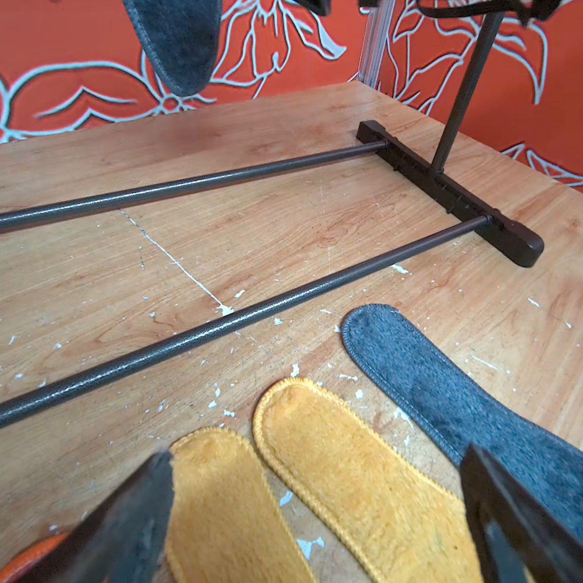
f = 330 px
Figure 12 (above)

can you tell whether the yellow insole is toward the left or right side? right
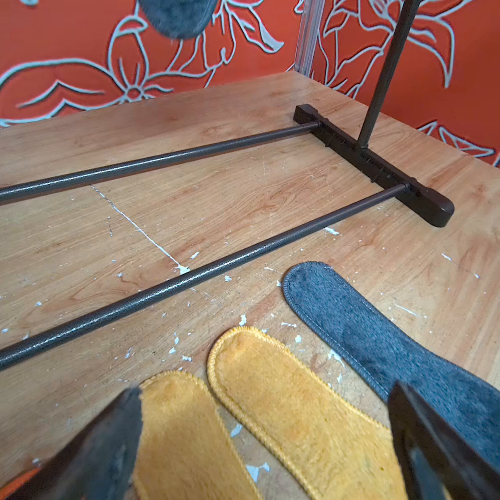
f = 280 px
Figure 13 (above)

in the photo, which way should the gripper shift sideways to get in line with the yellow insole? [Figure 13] right
